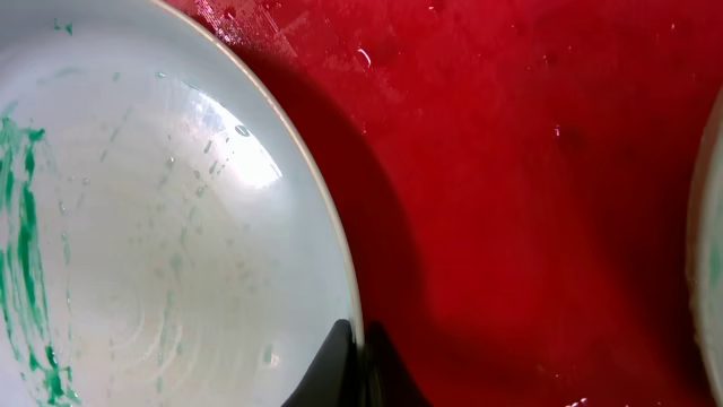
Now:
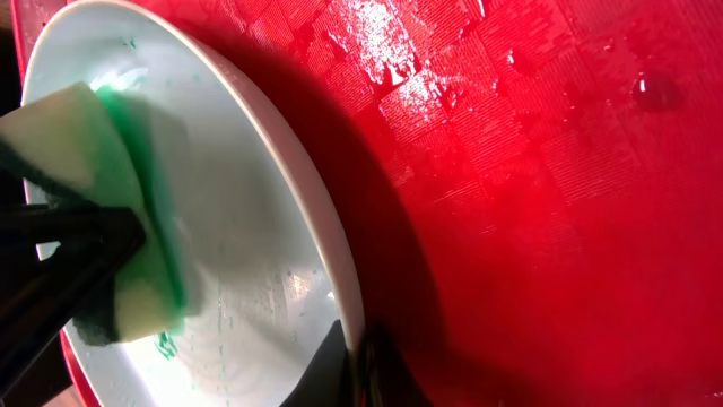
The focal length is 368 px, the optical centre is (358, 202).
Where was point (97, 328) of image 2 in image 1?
out of view
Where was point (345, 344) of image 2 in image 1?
on the gripper
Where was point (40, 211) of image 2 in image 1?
out of view
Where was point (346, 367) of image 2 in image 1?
on the gripper
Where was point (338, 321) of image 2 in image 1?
on the gripper
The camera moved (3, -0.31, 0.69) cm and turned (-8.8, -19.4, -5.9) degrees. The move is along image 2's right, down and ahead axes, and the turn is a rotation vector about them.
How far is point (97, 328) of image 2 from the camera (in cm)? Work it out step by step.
Match in image 1: out of view, so can't triangulate
Estimated depth: about 13.3 cm
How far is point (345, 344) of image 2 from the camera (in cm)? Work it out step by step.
Match in image 1: it moves with the camera, so can't triangulate
Estimated depth: about 7.8 cm
